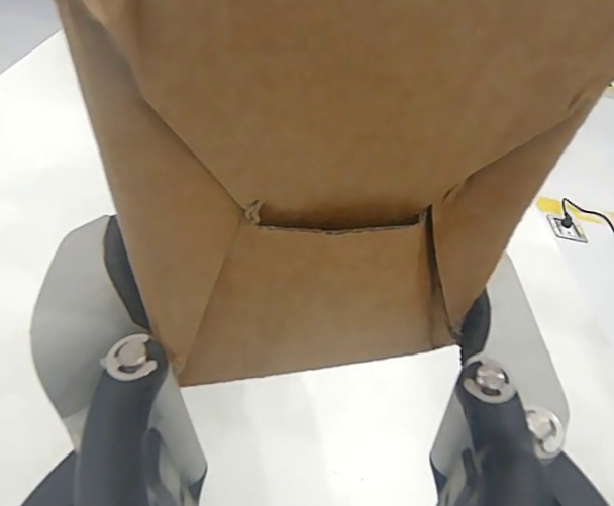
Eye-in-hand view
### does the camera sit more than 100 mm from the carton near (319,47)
No

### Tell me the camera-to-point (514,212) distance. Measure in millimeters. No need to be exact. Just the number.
93

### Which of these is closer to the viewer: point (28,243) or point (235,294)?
point (235,294)

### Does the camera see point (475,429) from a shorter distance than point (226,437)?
Yes

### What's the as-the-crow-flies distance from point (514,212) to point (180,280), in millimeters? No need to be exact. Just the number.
65

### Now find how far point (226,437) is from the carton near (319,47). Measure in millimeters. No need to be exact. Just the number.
249

